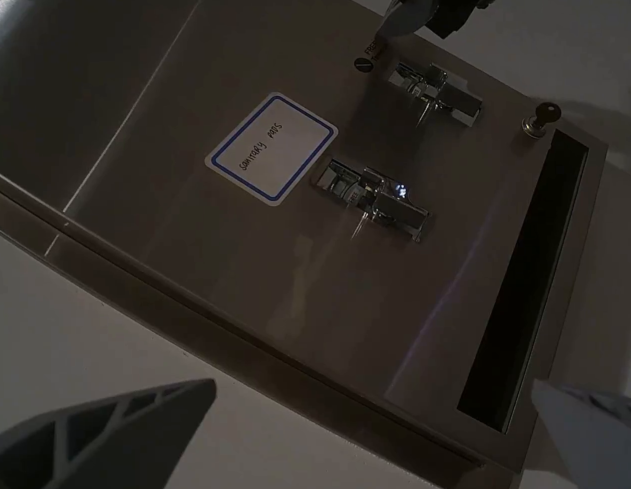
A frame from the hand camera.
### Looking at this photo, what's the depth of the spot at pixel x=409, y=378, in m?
Around 0.29 meters.

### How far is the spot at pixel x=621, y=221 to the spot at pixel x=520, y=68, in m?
Around 0.20 meters.

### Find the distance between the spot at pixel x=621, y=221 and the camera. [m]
Around 0.44 meters.

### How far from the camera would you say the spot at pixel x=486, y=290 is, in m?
Around 0.33 meters.

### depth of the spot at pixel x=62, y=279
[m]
Around 0.29 meters.

